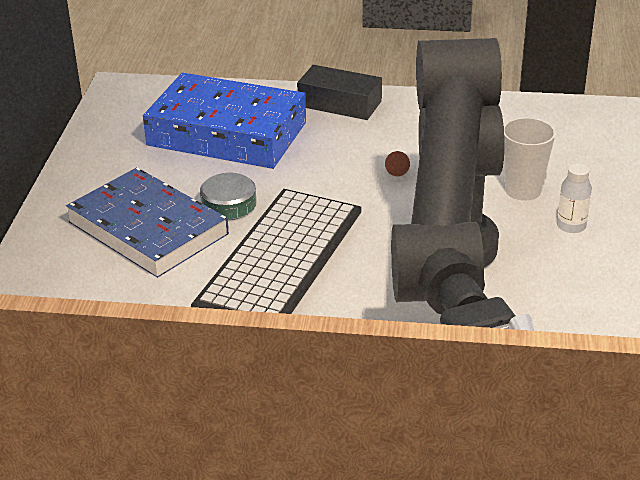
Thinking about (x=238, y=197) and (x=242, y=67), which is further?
(x=242, y=67)

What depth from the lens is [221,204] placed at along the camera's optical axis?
5.907 feet

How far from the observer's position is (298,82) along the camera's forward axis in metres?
2.059

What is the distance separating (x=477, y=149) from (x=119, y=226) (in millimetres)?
539

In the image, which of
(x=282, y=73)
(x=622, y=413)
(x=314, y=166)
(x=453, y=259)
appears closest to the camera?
(x=622, y=413)

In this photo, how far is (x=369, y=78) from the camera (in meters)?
2.065

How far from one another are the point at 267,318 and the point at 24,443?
293 millimetres

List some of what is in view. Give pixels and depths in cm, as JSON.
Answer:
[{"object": "ball", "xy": [397, 163], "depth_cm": 188.2}, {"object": "box", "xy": [225, 119], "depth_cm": 194.3}]

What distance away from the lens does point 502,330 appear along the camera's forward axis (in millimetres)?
1018

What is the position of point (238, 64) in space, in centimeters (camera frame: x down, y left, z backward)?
(-55.6, 25.8, -382.7)

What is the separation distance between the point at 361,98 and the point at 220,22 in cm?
213.7

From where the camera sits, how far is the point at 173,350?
1055 millimetres

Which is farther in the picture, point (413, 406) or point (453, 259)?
point (453, 259)

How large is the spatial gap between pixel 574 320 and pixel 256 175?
0.572 metres

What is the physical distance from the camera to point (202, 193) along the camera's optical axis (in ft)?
5.974

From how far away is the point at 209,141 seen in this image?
1.944m

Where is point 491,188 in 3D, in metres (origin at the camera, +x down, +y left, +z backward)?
(-0.080, -0.267, -1.877)

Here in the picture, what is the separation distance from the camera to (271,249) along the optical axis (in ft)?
5.685
